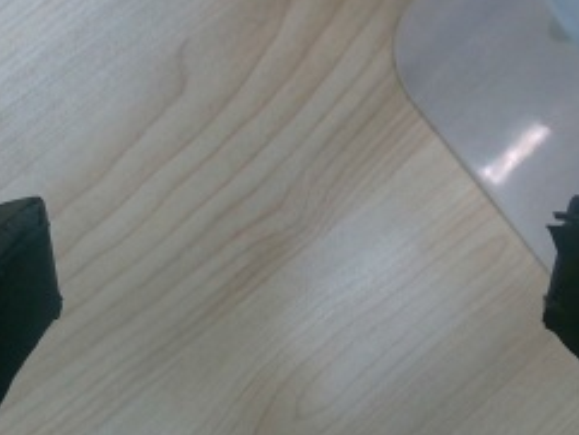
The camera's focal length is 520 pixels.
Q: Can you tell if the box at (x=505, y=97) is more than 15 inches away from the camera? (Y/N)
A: N.
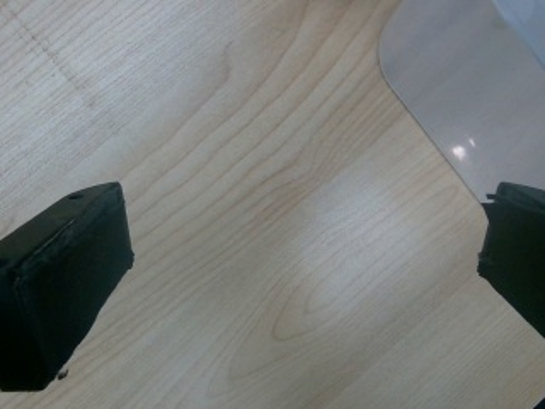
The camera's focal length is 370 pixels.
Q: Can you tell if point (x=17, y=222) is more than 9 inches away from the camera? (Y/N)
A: N.
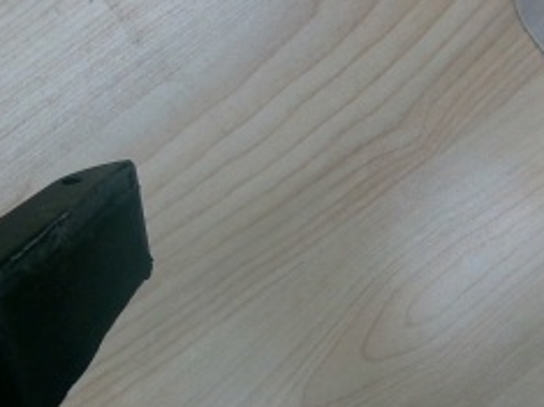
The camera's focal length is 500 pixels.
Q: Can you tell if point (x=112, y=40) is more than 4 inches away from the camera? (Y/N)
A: Y.
